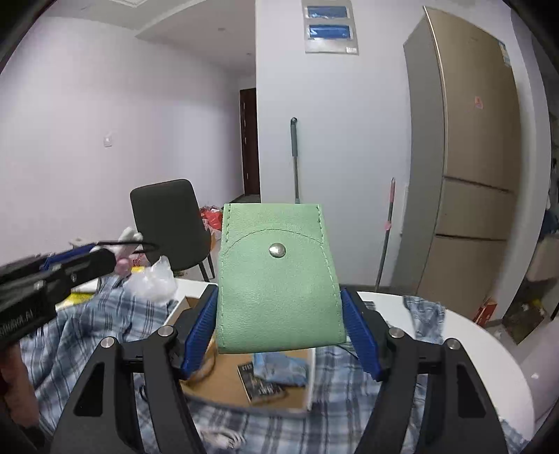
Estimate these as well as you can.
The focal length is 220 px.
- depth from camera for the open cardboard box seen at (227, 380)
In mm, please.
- around 255 millimeters
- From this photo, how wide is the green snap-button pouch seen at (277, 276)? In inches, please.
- around 2.7 inches
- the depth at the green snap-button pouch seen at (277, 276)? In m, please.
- around 0.117 meters
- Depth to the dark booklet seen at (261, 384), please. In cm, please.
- around 23.3 centimeters
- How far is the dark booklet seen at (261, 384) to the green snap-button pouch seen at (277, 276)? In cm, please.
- around 21.3 centimeters
